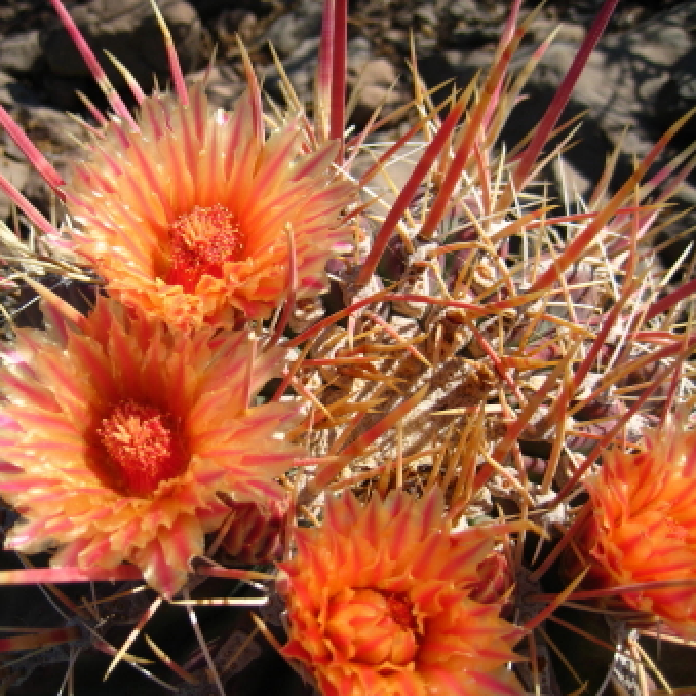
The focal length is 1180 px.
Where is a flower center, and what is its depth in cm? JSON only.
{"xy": [142, 446], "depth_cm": 21.8}
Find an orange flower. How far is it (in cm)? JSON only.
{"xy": [130, 440], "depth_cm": 21.8}
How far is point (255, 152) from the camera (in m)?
0.227
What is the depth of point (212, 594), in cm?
23.0
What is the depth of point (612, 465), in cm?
22.0
